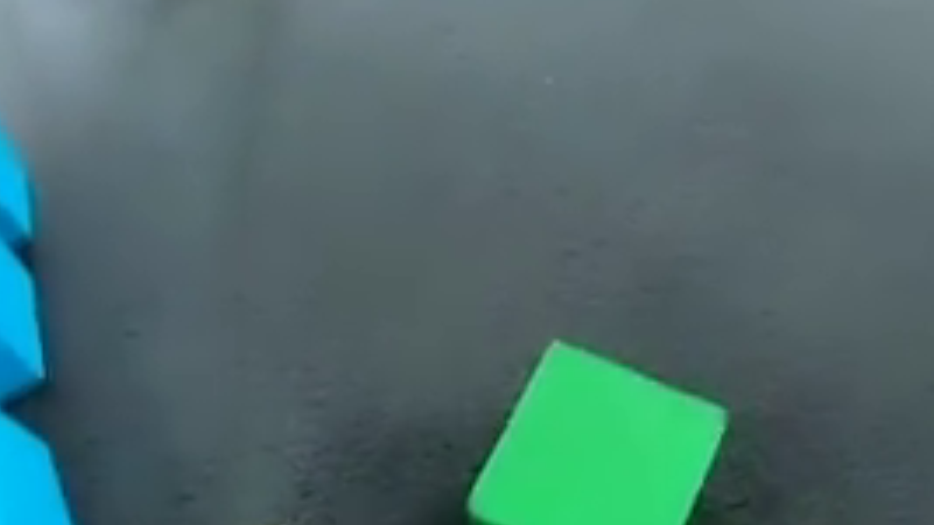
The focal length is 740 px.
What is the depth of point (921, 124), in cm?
18.8
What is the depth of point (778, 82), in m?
0.194
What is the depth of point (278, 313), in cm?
15.4
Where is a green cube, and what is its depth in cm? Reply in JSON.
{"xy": [603, 460], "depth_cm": 10.8}
